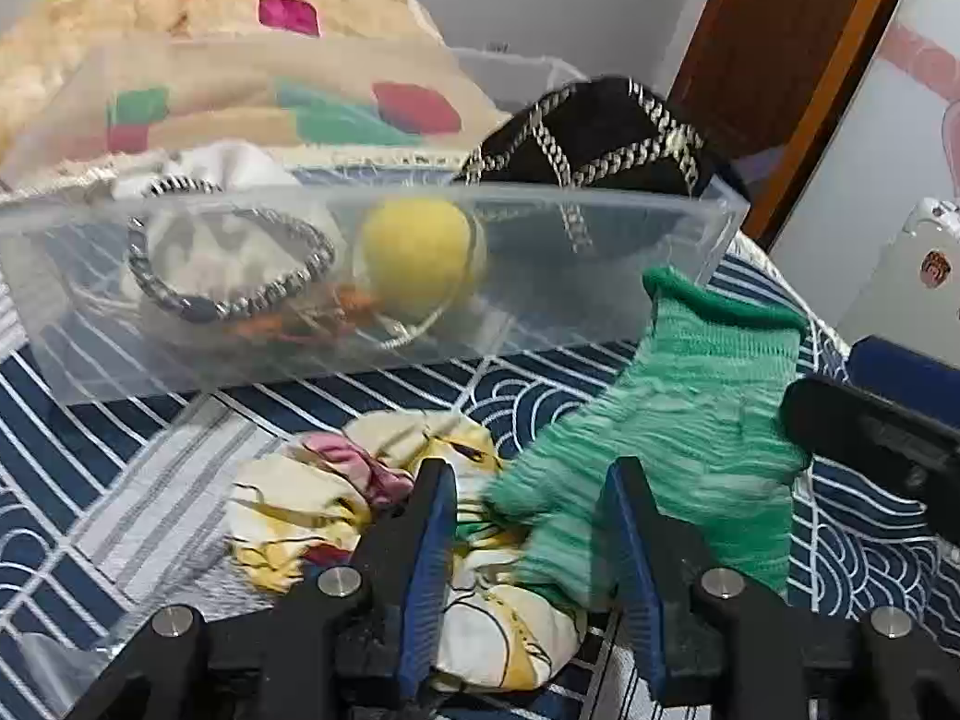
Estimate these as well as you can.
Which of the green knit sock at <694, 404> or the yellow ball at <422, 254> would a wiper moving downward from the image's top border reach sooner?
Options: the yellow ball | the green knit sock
the yellow ball
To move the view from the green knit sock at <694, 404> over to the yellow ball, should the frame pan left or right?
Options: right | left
left
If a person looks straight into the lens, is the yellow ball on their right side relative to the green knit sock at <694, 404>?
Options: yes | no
yes
